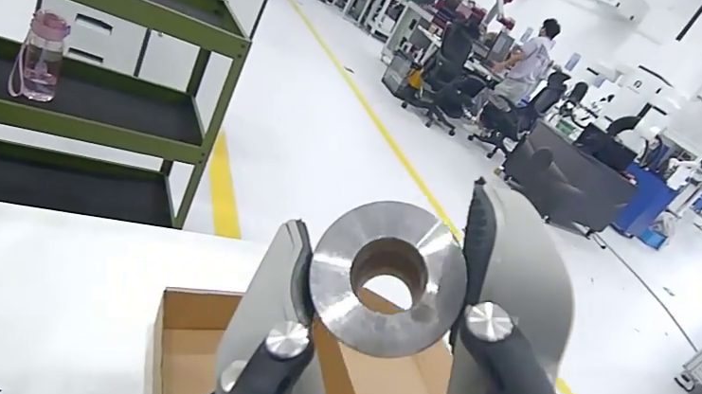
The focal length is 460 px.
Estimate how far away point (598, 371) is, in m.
2.145
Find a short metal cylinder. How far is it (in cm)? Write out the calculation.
Location: (434, 263)
Edges: (310, 278), (466, 278)
Apparent span = 466 − 310 = 156 px
Real span ≈ 3.8 cm
Distance = focal length × real span ÷ apparent span = 460 × 3.8 ÷ 156 = 11.2 cm
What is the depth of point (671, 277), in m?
3.994
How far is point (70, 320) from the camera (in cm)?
50.8
